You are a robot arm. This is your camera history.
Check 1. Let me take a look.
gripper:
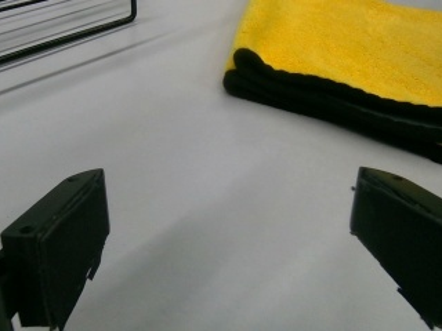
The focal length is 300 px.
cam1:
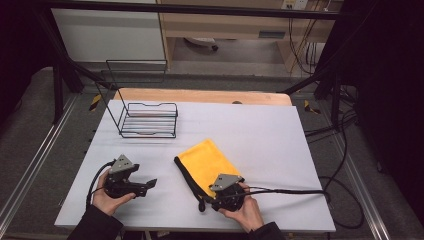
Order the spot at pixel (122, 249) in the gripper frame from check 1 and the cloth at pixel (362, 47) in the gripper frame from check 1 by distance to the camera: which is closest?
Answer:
the spot at pixel (122, 249) in the gripper frame from check 1
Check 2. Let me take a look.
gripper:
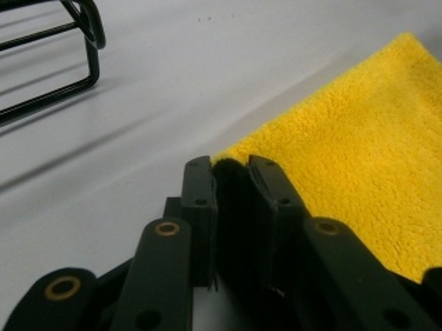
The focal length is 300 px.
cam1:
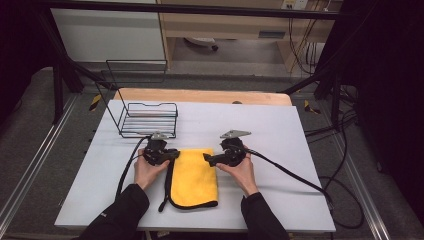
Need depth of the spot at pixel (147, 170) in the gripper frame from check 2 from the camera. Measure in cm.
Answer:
roughly 11.5 centimetres
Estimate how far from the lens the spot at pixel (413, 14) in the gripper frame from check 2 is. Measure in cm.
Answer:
roughly 21.5 centimetres
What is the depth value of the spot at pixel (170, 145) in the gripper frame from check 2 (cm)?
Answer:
roughly 12.2 centimetres
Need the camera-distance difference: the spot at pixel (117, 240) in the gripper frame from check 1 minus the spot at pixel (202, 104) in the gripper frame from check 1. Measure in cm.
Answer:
roughly -5.5 centimetres
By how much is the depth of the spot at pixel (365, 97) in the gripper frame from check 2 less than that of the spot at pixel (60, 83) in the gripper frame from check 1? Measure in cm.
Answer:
6.1 centimetres
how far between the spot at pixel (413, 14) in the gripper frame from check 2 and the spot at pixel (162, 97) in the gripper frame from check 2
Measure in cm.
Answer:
roughly 19.4 centimetres
